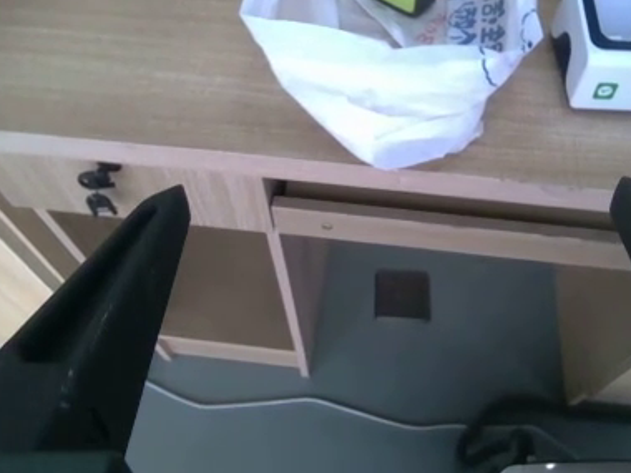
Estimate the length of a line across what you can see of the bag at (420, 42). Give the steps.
Actual size ≈ 22.1 cm
Endpoints: (258, 42), (537, 42)
Apparent size = 537 - 258 = 279 px
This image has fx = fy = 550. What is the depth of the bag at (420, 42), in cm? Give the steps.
Distance from the camera = focal length * actual size / apparent size = 550 * 22.1 / 279 = 43.6 cm
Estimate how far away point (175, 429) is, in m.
1.026
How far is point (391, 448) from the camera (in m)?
1.005
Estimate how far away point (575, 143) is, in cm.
46.4
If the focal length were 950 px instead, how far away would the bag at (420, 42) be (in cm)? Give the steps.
Distance from the camera = focal length * actual size / apparent size = 950 * 22.1 / 279 = 75.3 cm
